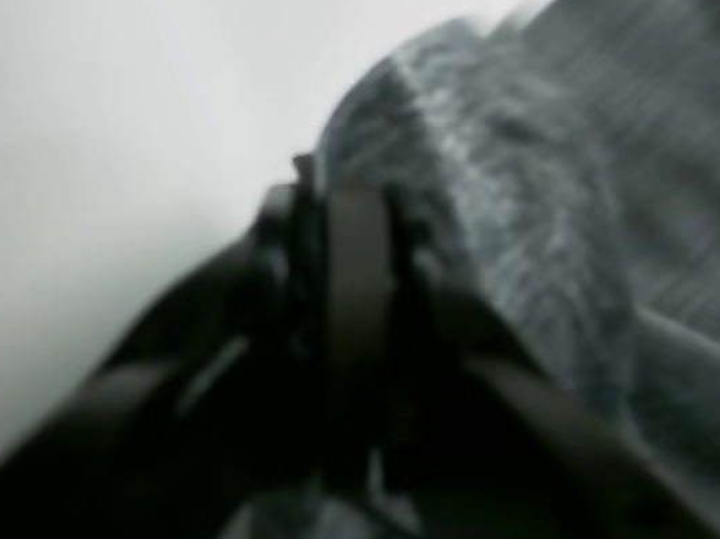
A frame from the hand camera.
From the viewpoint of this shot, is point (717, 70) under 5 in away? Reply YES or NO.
NO

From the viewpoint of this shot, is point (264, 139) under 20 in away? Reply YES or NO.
YES

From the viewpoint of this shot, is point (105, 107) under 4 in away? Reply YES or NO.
NO

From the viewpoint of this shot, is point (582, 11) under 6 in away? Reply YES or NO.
NO

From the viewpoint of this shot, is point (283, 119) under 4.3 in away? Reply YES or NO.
NO

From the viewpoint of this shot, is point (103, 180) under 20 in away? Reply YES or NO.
YES

